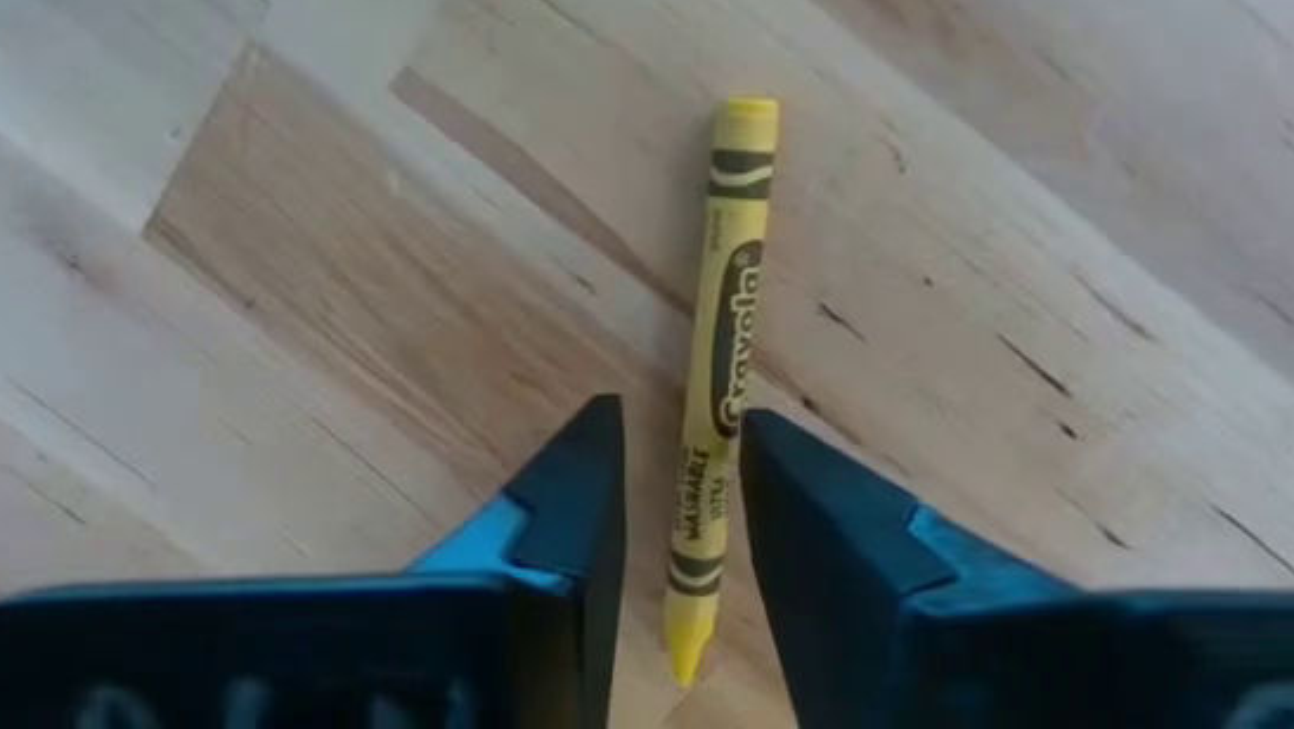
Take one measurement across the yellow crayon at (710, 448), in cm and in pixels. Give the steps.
Actual size: about 9.3 cm
Opposite edges: (683, 685), (750, 99)
Size in pixels = sqrt((750 - 683)^2 + (685 - 99)^2) = 590 px
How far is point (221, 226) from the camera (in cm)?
12.2
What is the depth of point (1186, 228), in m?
0.11
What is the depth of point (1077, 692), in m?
0.04
